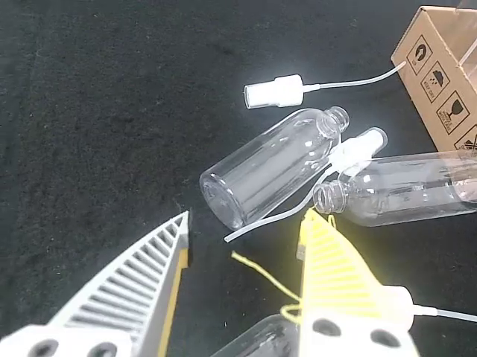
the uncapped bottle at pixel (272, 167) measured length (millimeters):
111
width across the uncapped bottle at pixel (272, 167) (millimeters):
41
